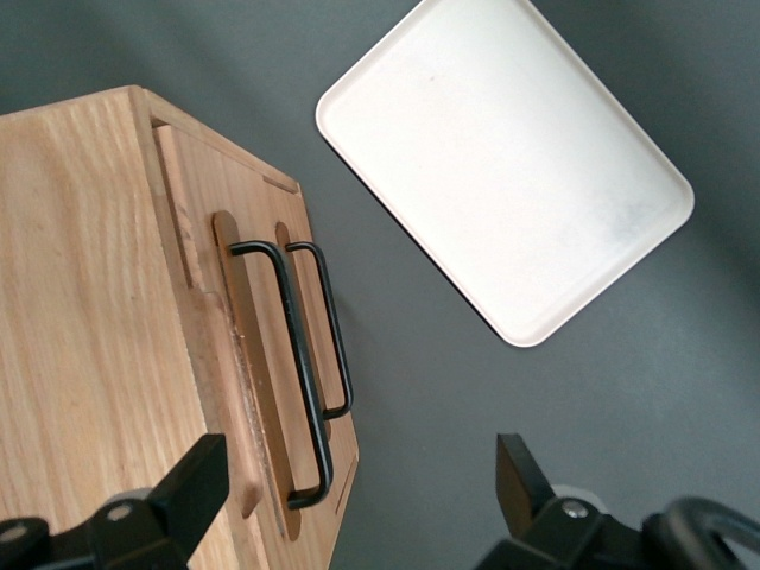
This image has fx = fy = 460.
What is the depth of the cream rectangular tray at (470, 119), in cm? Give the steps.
Actual size ~ 38.5 cm
Opposite edges: (392, 30), (613, 281)
Size in the image = sqrt((613 - 392)**2 + (281 - 30)**2) = 334 px
Depth = focal length * actual size / size in the image = 460 * 38.5 / 334 = 53.0 cm
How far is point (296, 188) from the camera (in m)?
0.525
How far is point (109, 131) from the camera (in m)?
0.218
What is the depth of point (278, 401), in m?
0.312
